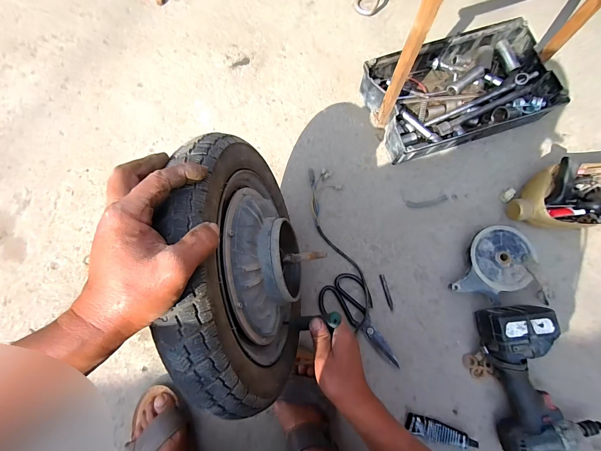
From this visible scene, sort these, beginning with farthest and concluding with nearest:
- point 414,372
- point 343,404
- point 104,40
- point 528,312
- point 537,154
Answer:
point 104,40, point 537,154, point 414,372, point 528,312, point 343,404

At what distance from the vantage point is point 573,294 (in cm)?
53.3

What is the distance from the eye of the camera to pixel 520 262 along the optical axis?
530mm

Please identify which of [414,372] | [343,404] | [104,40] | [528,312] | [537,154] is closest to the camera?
[343,404]

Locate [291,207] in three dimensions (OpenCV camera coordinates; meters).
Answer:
(-0.020, -0.038, 0.613)

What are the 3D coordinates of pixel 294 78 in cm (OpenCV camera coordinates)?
(-1.3, -34.0, 66.3)

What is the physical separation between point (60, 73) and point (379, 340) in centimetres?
92.5

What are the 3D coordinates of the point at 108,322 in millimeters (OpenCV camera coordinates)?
(-130, 66, 194)

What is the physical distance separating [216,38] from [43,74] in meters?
0.41

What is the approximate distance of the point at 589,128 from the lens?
593mm

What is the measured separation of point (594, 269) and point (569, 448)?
1.023 ft

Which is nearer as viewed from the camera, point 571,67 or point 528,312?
point 528,312

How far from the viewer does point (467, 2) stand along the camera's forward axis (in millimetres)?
666

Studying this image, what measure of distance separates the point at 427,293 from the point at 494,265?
131 mm

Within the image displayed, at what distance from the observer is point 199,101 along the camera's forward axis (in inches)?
25.87

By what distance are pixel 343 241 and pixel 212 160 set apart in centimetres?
36.3

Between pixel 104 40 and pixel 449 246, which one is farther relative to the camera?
pixel 104 40

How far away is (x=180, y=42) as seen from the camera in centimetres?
68.5

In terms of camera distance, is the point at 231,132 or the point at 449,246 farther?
the point at 231,132

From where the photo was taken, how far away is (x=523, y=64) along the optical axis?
58.9 cm

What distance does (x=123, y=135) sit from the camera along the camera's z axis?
2.112 feet

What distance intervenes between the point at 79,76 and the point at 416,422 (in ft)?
3.36

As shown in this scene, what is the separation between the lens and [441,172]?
61.3 centimetres
